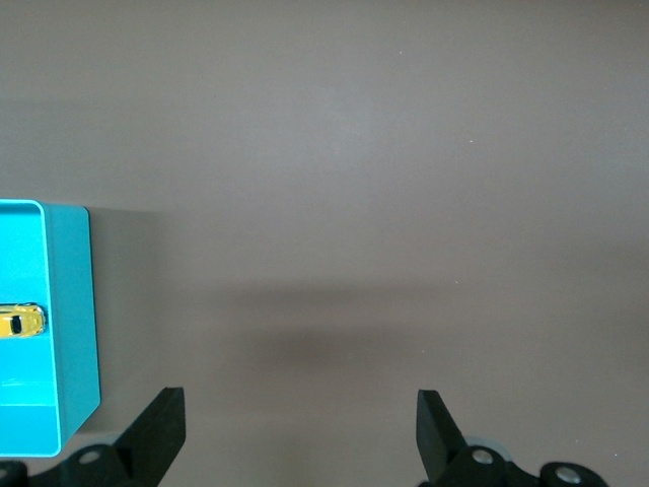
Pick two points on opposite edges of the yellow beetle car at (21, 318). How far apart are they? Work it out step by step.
Actual size: about 4.7 cm
Edge pixels: (21, 303), (23, 337)
Size in pixels = sqrt((23 - 21)^2 + (337 - 303)^2) = 34 px
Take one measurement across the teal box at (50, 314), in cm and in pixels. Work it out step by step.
Actual size: about 32.2 cm
Edge pixels: (50, 204), (50, 456)
Size in pixels = 456 - 204 = 252 px
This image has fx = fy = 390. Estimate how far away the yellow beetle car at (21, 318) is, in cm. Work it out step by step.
Depth = focal length * actual size / size in pixels = 390 * 4.7 / 34 = 53.9 cm
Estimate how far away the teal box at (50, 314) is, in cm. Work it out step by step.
Depth = focal length * actual size / size in pixels = 390 * 32.2 / 252 = 49.8 cm
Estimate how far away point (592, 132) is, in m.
0.52
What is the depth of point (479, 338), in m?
0.57
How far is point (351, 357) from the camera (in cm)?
57.5
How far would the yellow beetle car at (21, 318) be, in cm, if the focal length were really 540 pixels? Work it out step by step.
Depth = focal length * actual size / size in pixels = 540 * 4.7 / 34 = 74.6 cm
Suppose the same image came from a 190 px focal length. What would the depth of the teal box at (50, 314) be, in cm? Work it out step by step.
Depth = focal length * actual size / size in pixels = 190 * 32.2 / 252 = 24.3 cm
